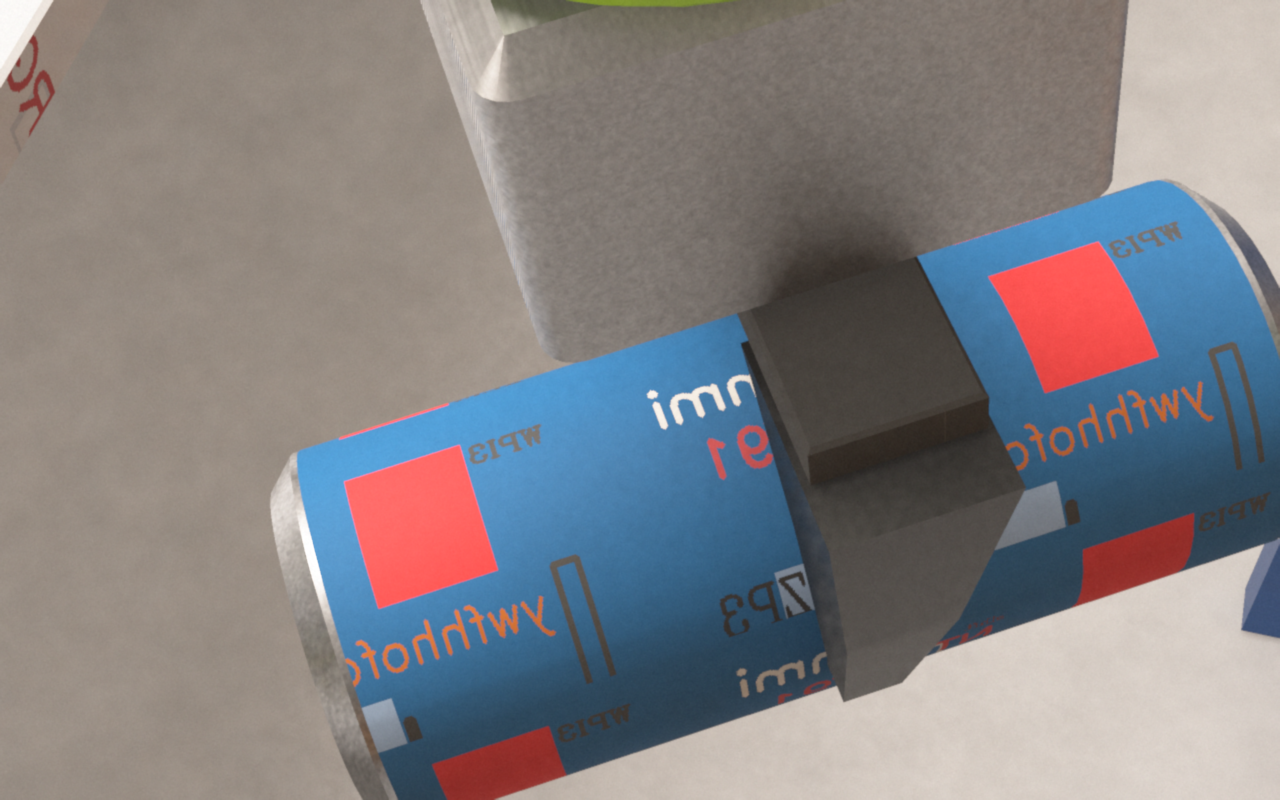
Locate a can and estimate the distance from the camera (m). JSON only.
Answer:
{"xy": [670, 528], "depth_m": 0.256}

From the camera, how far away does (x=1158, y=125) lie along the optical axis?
5.722ft

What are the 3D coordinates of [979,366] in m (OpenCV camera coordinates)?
(0.043, -0.004, 0.261)

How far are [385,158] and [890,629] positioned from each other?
155.4 centimetres

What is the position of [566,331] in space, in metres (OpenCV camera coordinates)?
(-0.007, -0.006, 0.191)

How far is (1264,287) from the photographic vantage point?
264mm

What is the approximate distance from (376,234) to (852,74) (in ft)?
5.04

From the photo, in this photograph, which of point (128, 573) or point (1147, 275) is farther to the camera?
point (128, 573)

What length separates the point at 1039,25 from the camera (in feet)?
0.58

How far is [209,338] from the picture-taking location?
1.63 meters

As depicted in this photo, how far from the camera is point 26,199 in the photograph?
1720mm

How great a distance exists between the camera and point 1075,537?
0.865ft

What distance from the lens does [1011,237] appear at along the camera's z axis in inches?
10.89

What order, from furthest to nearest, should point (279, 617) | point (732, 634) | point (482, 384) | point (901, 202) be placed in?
point (482, 384), point (279, 617), point (732, 634), point (901, 202)

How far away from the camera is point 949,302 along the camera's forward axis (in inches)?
10.50

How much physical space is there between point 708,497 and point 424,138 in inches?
60.08

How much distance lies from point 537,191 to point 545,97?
0.036 ft

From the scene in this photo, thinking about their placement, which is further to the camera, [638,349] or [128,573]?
[128,573]
